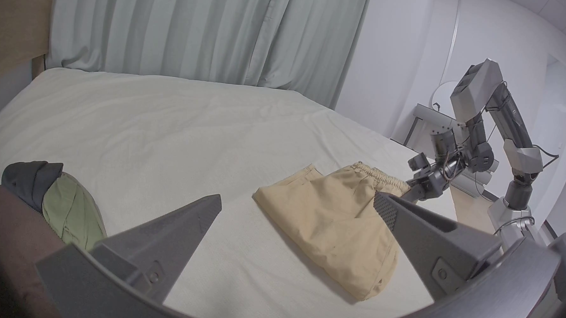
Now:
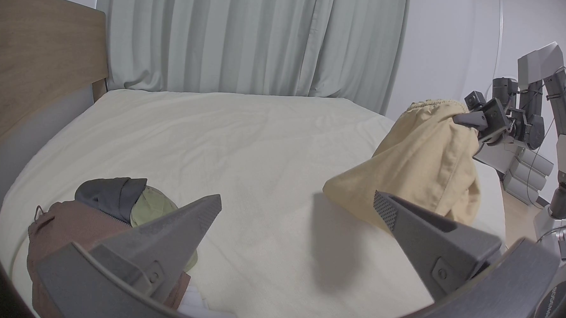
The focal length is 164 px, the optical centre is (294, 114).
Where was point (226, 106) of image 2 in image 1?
[164, 90]
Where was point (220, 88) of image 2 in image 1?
[162, 70]
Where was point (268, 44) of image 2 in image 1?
[218, 27]
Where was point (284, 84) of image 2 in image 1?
[232, 71]
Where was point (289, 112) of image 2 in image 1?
[234, 100]
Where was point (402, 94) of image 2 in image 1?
[352, 91]
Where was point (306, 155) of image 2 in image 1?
[245, 143]
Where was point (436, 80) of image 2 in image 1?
[385, 80]
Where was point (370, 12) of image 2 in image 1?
[329, 8]
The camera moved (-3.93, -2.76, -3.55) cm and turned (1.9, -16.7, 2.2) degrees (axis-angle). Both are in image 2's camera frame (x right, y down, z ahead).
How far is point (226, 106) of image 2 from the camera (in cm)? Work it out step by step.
Same point in image 1: (164, 90)
Lens distortion: too large to triangulate
Depth ≈ 81.3 cm
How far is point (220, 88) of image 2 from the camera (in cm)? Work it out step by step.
Same point in image 1: (162, 70)
Lens distortion: too large to triangulate
Depth ≈ 108.8 cm
